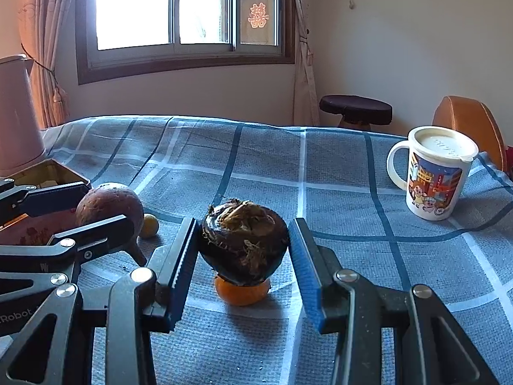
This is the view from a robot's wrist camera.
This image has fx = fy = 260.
- With only rightward moves allowed in the camera's view, which of the white cartoon mug or the dark brown fruit at <244, 247> should be moved to close the gap between them?
A: the dark brown fruit B: the white cartoon mug
- A: the dark brown fruit
- After a left-right flip of the picture, where would the white cartoon mug sit relative to the dark brown fruit at <244, 247>: left or right?
A: right B: left
- B: left
- Which wording, closer to or farther from, turns 'the white cartoon mug is ___ the lens than the dark brown fruit at <244, 247>' into a correct statement?
A: closer to B: farther from
- B: farther from
